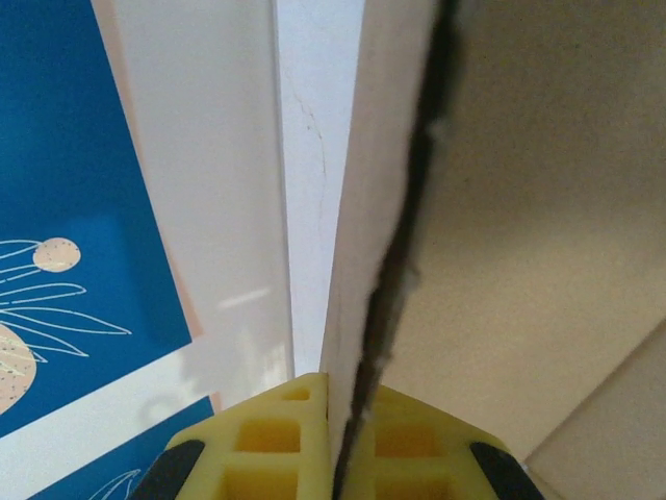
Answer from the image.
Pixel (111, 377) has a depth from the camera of 47.0 centimeters.
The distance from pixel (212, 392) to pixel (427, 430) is 59.3 centimeters.
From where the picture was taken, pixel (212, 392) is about 60.2 centimeters away.
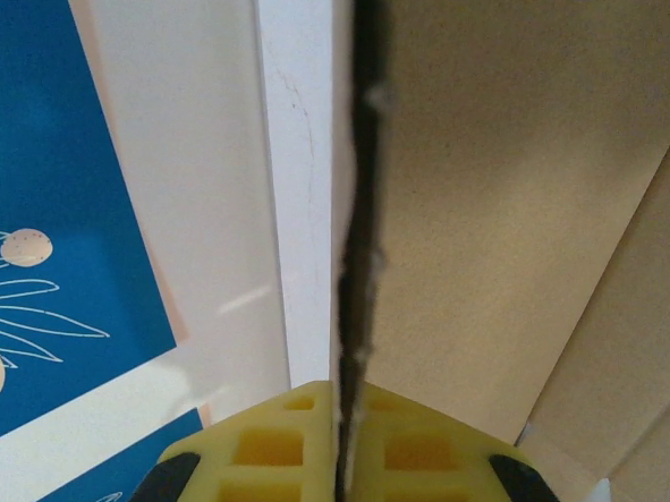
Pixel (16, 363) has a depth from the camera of 40.8 centimeters.
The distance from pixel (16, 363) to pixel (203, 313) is 18.3 centimeters.
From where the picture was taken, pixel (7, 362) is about 40.2 centimeters away.
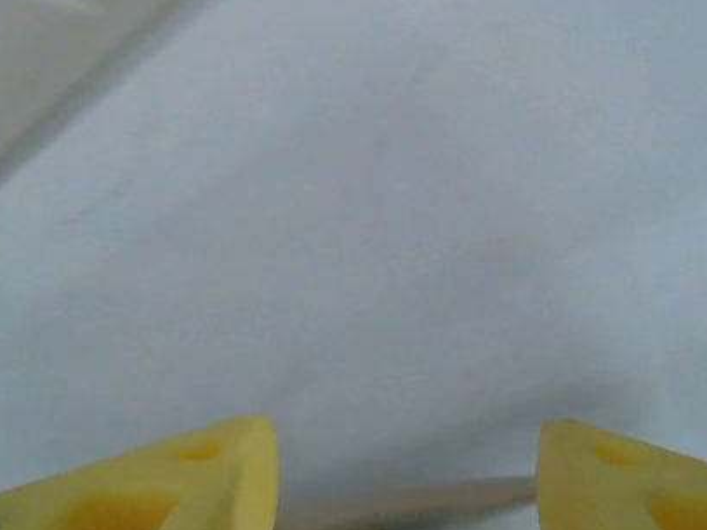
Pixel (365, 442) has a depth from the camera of 31.9 centimeters.
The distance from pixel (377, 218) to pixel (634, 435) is 14.4 centimeters.
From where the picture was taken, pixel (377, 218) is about 32.2 centimeters away.
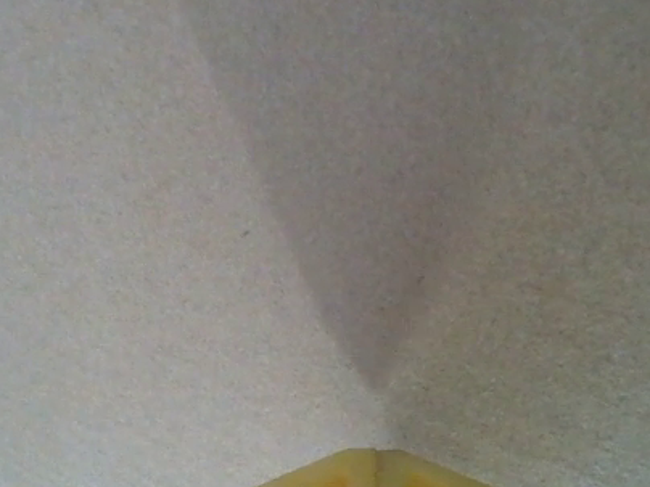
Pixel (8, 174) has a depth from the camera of 11.9 centimeters.
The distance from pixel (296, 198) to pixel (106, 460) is 9.3 centimeters.
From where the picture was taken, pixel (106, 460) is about 14.7 centimeters away.
